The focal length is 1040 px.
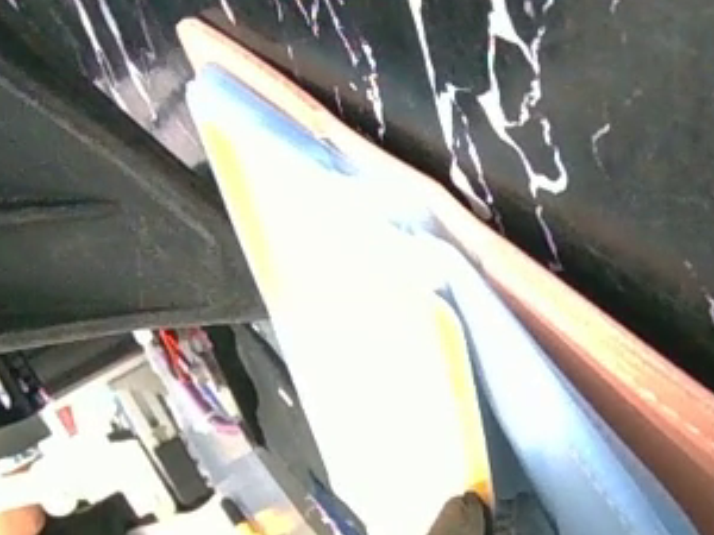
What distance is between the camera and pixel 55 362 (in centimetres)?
43.6

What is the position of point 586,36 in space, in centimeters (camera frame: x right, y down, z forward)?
(1.9, -1.9, 8.5)

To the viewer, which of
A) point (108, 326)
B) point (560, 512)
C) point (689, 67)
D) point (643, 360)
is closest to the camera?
point (689, 67)

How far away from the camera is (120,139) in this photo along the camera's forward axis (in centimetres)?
19.3

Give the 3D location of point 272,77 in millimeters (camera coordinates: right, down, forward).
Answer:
(-12, -28, 163)

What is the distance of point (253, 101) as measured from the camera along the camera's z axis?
17.0cm

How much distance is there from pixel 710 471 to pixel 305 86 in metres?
0.088

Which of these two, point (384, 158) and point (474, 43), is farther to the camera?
point (384, 158)

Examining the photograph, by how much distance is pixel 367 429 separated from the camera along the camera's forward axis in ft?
0.613

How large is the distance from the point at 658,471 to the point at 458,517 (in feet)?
0.112

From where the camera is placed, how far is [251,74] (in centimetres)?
17.1

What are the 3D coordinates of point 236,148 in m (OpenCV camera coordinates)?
(-0.019, -0.019, 0.180)

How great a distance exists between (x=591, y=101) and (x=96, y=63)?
246 mm

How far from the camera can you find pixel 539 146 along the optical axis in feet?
0.332

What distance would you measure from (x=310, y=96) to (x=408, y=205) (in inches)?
1.23

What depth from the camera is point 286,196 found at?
168 millimetres

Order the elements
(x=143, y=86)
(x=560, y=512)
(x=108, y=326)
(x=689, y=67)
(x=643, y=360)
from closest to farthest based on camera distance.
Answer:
1. (x=689, y=67)
2. (x=643, y=360)
3. (x=560, y=512)
4. (x=108, y=326)
5. (x=143, y=86)

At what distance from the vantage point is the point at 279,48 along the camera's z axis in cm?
15.9

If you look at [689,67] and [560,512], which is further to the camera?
[560,512]

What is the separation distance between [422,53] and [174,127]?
15.3 centimetres

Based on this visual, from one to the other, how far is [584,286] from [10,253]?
0.410 ft

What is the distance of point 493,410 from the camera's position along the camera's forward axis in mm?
128

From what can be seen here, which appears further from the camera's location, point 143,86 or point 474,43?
point 143,86
